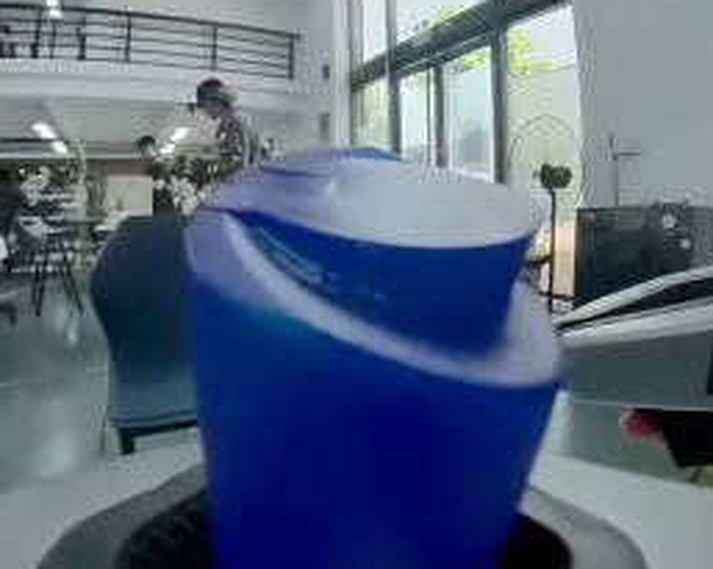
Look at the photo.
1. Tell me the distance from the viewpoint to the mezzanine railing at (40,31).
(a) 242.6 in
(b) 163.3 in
b
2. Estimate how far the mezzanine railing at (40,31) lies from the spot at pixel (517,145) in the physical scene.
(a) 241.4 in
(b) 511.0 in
a
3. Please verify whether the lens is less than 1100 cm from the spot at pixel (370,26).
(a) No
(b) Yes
b
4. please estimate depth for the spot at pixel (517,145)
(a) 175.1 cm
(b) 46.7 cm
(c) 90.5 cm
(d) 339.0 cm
d
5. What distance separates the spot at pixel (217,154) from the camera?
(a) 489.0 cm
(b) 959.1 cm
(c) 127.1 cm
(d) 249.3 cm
d
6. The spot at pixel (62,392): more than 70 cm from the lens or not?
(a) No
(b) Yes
b
